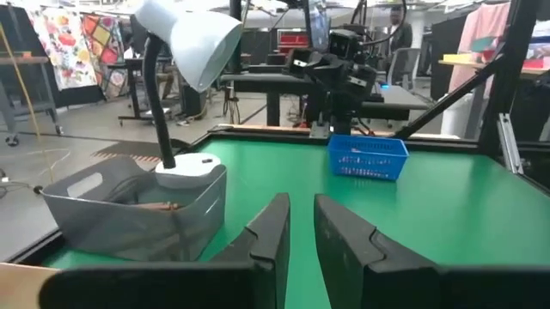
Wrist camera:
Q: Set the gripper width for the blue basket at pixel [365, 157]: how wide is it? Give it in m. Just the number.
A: 0.140
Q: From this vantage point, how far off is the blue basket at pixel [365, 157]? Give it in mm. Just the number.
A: 537
